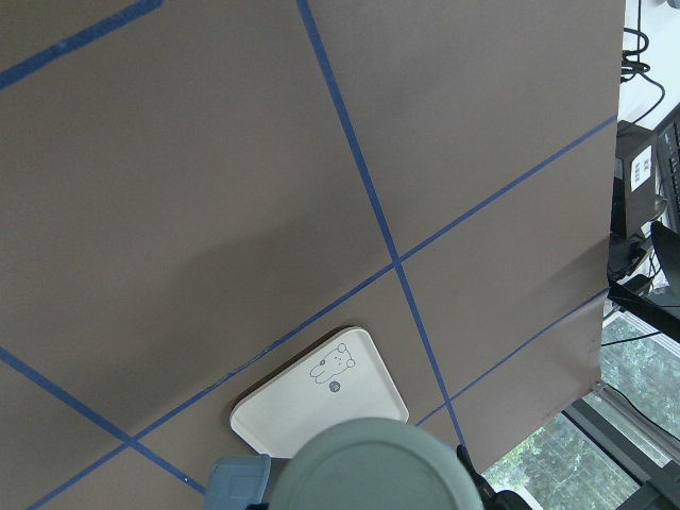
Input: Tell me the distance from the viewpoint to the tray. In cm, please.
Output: 71.5 cm
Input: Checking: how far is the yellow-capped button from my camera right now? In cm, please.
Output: I can't see the yellow-capped button here.
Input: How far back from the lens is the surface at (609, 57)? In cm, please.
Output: 64.3 cm
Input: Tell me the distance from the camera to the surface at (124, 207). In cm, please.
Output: 44.4 cm
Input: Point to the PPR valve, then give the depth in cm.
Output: I'd need a view that shows the PPR valve, and this one doesn't.
